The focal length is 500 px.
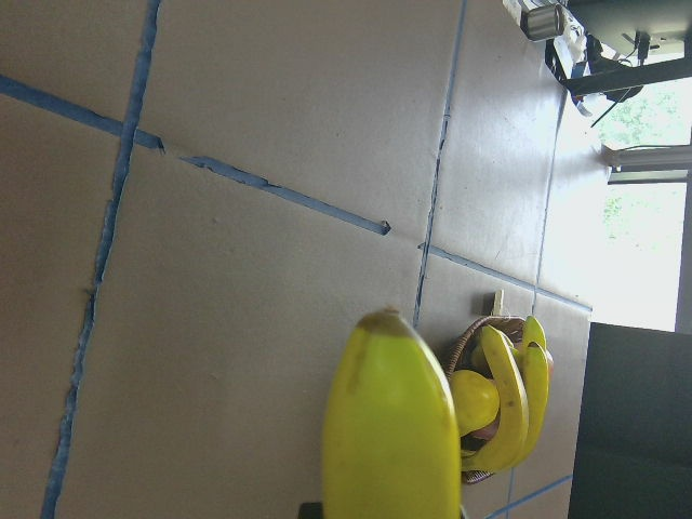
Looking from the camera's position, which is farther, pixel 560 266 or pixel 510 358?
pixel 560 266

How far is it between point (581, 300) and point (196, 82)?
106.2cm

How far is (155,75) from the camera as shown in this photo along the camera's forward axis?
0.35 meters

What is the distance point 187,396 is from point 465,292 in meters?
0.45

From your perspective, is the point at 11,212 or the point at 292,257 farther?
the point at 292,257

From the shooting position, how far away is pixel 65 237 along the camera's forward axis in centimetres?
31.5

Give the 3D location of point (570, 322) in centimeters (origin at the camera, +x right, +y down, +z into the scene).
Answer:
(50.1, 13.5, 112.6)

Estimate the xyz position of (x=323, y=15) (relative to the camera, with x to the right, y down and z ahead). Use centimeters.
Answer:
(-2.1, -23.3, 47.5)

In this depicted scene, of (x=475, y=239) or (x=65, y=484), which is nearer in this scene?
(x=65, y=484)

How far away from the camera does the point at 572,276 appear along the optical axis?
1.12 metres

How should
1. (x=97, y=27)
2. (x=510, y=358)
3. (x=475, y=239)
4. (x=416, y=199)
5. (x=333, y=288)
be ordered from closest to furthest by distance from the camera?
(x=97, y=27)
(x=333, y=288)
(x=416, y=199)
(x=510, y=358)
(x=475, y=239)

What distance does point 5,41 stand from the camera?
28.4 centimetres

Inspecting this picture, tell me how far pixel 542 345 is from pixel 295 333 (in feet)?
1.37

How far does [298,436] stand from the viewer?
48.5cm

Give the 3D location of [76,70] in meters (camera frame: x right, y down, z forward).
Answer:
(-0.169, -0.120, 0.313)

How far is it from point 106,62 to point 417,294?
1.406 feet

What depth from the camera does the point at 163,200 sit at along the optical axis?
14.31 inches

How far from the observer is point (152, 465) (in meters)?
0.37

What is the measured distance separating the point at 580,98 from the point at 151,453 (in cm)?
114.9

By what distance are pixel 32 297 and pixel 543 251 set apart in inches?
34.28

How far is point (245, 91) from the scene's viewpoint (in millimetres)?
412

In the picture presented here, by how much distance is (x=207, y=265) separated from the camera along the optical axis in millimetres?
395

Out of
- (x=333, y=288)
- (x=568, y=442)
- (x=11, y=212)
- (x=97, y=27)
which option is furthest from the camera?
(x=568, y=442)
